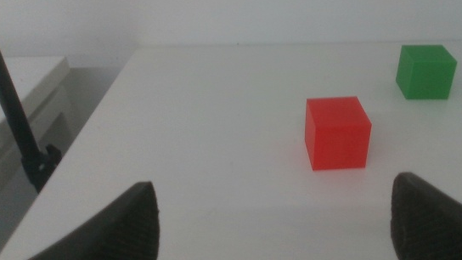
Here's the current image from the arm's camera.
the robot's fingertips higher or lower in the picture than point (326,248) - higher
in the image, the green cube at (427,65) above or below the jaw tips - above
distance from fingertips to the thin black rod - 412 mm
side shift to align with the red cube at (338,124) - right: 60 mm
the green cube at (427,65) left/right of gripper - right
